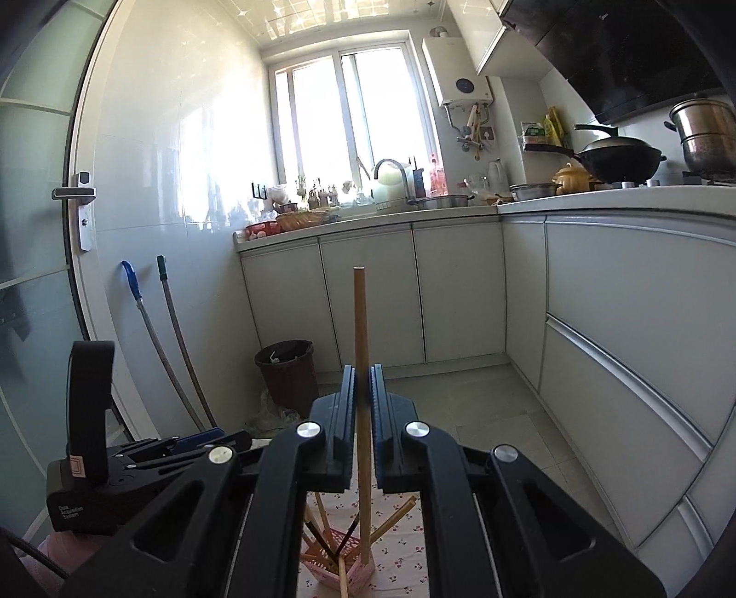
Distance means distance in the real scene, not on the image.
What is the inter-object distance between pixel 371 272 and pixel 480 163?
1028 mm

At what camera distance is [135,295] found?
0.59 metres

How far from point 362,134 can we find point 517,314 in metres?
1.43

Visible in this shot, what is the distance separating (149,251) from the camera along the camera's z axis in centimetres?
67.7

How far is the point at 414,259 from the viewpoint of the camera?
116.9 centimetres

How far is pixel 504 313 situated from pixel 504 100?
1184mm

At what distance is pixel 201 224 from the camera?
952 mm

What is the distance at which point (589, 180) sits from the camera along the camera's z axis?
0.84 meters

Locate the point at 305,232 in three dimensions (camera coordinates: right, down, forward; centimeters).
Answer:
(-24.5, -30.7, 116.5)

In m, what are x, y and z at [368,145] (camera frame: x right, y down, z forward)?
(0.035, -1.017, 1.620)

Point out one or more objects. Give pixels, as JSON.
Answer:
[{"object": "basket", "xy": [358, 577]}, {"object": "long wooden chopstick", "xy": [361, 349]}]

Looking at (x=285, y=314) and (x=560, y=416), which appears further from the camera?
(x=285, y=314)

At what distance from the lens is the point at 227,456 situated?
0.06 m

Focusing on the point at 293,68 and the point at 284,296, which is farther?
the point at 293,68

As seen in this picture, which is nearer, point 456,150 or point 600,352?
point 600,352

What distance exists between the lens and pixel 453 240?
3.704 ft

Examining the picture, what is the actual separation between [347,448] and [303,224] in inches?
51.25

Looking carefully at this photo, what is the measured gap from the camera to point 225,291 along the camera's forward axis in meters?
1.10
